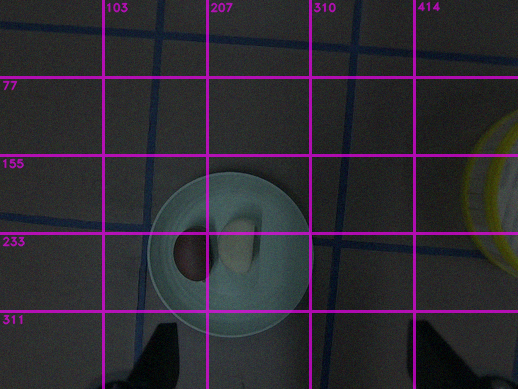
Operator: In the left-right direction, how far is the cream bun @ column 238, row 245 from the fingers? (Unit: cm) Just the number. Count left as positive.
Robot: 3.9
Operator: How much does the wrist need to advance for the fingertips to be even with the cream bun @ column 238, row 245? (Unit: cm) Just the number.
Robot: 26.8
